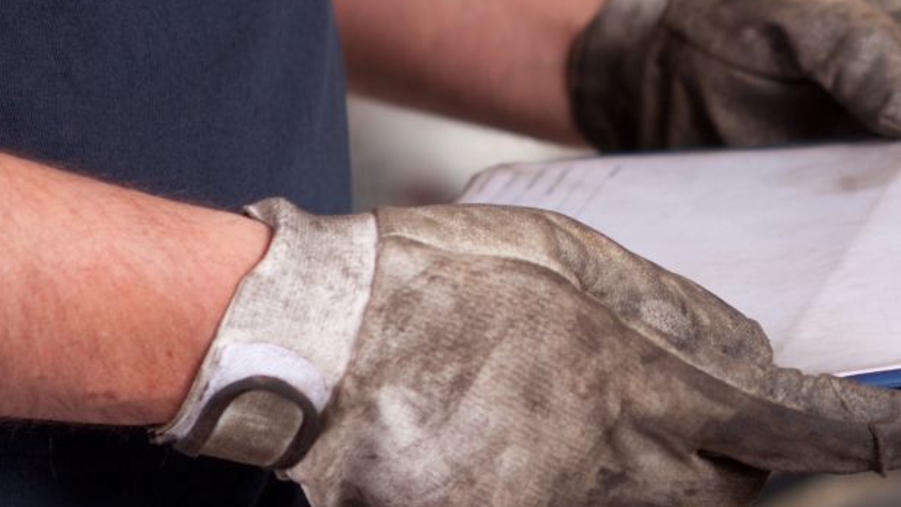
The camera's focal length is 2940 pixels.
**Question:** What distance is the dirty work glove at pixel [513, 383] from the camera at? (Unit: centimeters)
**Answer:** Depth: 87 centimeters.

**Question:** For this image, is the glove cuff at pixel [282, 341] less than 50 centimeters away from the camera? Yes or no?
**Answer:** no

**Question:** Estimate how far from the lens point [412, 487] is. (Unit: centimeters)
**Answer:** 88 centimeters or so.

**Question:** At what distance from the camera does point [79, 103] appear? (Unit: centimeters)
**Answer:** Maybe 97 centimeters.

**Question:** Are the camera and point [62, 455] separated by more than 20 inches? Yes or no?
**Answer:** yes

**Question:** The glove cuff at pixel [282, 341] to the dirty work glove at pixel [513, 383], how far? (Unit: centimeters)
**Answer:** My estimate is 7 centimeters.

